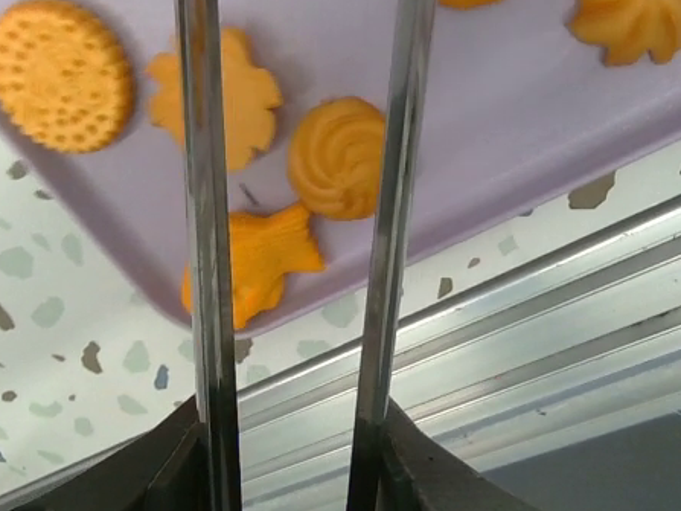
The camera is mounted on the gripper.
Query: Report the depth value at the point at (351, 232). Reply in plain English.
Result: Seen from the camera, the point at (351, 232) lies at a depth of 0.218 meters.
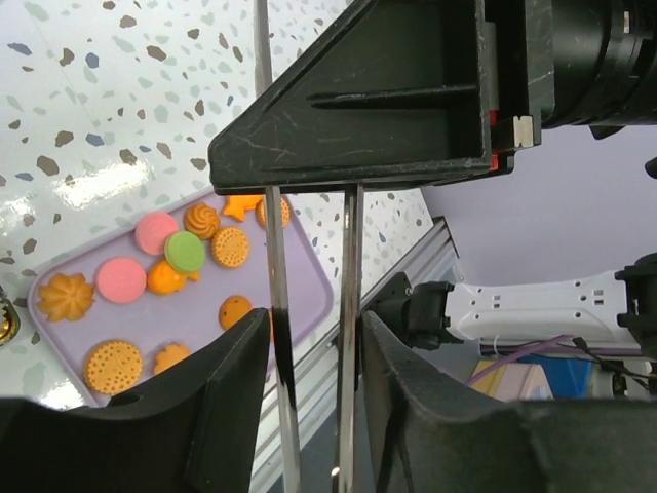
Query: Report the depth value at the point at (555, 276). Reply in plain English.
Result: Seen from the camera, the point at (555, 276) lies at a depth of 0.749 meters.
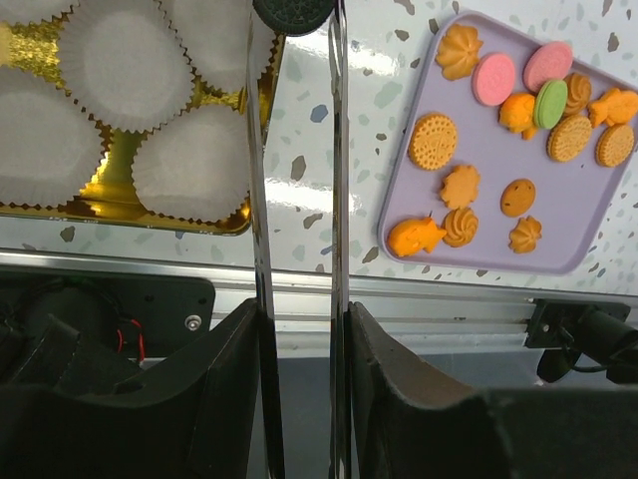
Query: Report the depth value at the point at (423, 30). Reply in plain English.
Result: Seen from the camera, the point at (423, 30) lies at a depth of 0.310 meters.
